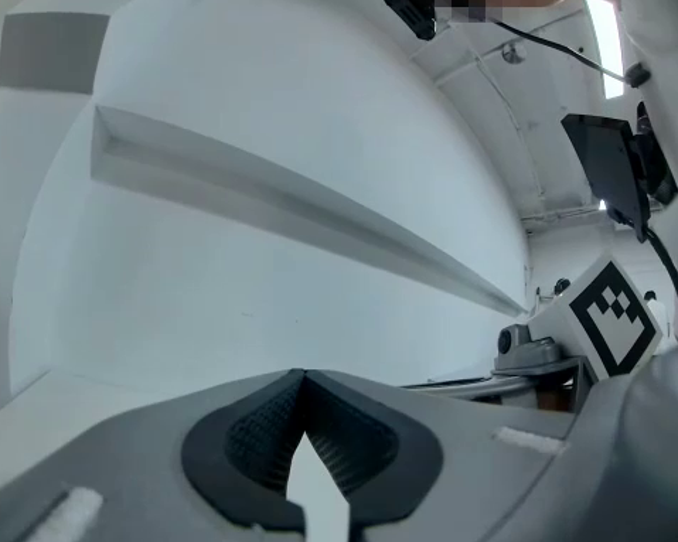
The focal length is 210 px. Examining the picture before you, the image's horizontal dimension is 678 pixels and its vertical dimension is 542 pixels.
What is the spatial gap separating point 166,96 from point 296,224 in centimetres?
54.6

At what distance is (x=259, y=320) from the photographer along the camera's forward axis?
0.62 metres

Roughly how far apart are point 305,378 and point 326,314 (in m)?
0.69

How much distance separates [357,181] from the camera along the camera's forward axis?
2.299ft

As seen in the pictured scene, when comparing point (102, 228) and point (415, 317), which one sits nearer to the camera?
point (102, 228)

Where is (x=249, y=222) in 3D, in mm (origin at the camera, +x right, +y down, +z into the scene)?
(-274, -152, 614)

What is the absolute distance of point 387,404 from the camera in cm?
7.6

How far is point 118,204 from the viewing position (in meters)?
0.37

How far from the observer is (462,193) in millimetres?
1337

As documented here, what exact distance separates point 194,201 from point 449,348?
5.434 feet

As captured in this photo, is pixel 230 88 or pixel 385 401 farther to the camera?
pixel 230 88

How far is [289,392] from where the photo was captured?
0.304ft

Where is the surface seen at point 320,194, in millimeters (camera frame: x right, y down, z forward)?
(-55, -249, 671)

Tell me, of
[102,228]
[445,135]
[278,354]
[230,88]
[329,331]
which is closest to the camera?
[102,228]

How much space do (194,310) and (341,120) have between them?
80.2 cm

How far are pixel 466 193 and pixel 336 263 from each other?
3.945 ft

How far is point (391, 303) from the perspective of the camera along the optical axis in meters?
1.01

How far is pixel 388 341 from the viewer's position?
99.1 centimetres

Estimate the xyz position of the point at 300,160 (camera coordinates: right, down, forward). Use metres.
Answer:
(-0.102, -0.320, 0.566)

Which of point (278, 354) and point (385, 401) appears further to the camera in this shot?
point (278, 354)

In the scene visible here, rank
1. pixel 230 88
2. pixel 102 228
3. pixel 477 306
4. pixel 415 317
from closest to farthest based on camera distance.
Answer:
pixel 102 228 → pixel 230 88 → pixel 415 317 → pixel 477 306

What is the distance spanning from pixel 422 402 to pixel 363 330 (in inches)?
33.06

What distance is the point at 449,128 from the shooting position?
1412 mm
